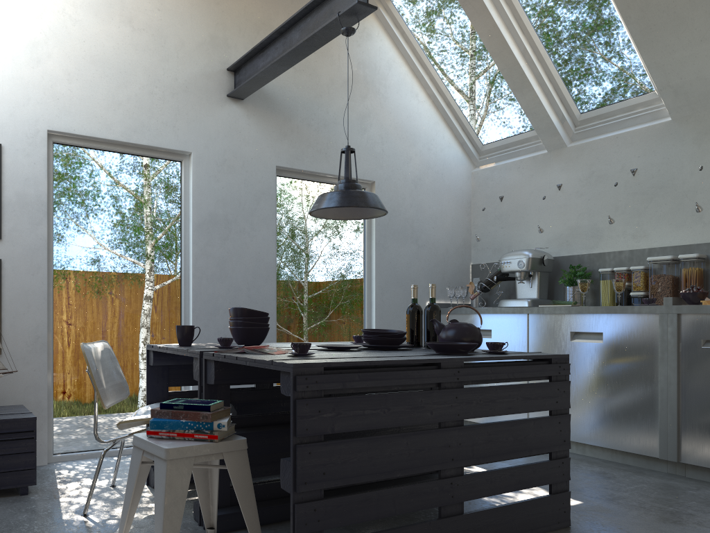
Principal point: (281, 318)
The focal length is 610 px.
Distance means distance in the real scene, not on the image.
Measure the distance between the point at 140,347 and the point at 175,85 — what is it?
1.87 metres

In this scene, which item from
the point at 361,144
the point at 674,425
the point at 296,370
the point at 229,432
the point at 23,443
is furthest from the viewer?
the point at 361,144

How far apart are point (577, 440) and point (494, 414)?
7.01 ft

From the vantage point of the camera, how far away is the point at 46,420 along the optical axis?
3846 mm

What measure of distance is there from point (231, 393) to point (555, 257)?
345 centimetres

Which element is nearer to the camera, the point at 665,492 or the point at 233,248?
the point at 665,492

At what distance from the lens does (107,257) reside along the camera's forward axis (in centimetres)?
413

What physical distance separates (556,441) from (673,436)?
58.6 inches

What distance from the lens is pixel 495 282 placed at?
517 centimetres

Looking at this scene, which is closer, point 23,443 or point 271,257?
point 23,443

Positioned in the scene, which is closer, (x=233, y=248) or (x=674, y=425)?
(x=674, y=425)

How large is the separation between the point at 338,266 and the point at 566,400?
2572mm

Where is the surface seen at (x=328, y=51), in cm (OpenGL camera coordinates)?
(42, 218, -495)

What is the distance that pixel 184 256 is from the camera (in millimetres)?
4377

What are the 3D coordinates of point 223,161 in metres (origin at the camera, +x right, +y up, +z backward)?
(-0.40, 1.16, -4.47)

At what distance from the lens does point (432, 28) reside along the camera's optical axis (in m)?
5.07

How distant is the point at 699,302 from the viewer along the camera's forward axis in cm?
365

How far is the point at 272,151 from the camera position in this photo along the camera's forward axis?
15.4 ft

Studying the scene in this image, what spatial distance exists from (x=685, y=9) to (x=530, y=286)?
6.72 ft

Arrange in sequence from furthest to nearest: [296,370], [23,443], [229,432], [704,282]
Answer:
[704,282]
[23,443]
[229,432]
[296,370]

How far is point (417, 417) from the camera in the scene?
2.32 meters

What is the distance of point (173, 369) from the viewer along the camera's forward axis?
349 cm

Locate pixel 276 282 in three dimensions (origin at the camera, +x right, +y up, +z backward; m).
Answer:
(-0.02, 0.28, -4.78)
